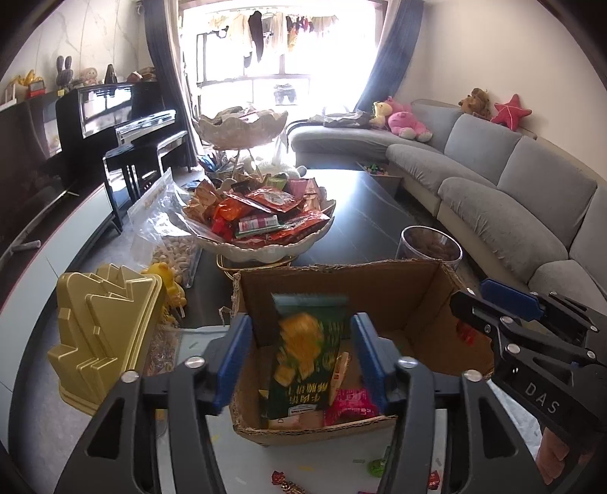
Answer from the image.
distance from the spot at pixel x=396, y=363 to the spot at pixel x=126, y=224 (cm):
189
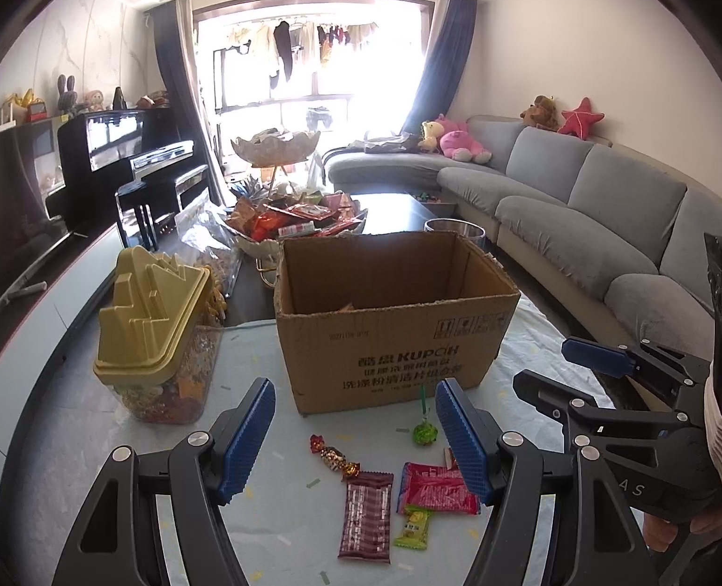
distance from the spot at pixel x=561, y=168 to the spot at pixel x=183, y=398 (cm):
203
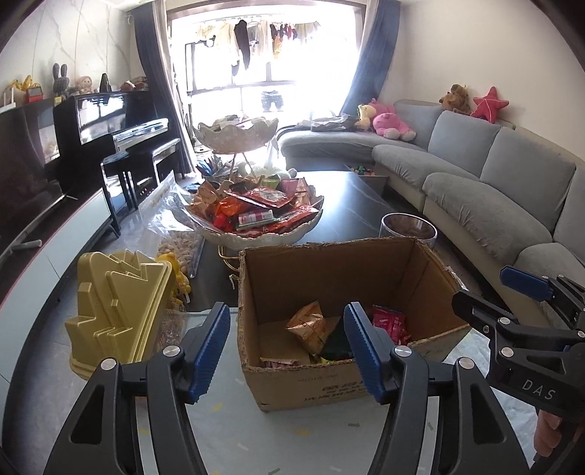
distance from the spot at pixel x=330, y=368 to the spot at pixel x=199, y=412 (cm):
21
